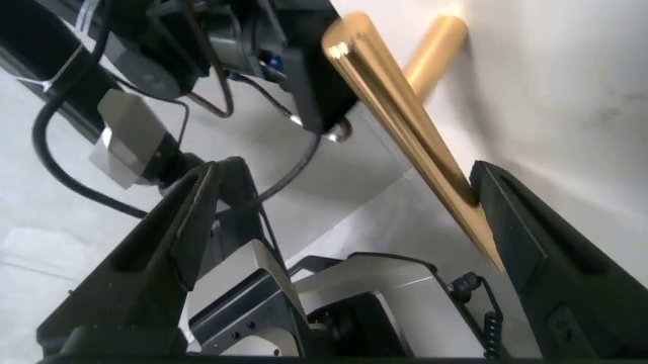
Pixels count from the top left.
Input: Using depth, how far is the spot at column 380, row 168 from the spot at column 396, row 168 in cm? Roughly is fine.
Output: 5
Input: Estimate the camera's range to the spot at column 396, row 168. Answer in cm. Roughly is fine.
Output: 96
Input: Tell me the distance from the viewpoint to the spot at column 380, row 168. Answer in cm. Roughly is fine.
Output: 95
